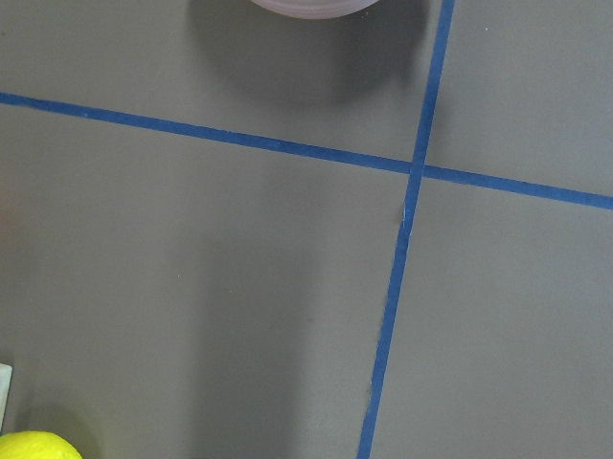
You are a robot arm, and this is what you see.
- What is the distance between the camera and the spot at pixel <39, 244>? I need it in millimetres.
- About 384 millimetres.
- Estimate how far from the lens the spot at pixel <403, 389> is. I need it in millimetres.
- About 359 millimetres.
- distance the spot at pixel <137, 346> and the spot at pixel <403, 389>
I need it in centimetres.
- About 22.5 centimetres.
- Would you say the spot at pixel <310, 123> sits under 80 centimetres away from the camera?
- Yes.
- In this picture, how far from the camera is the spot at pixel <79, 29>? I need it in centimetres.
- About 39.0 centimetres.
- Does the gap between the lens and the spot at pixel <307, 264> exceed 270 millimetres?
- Yes.
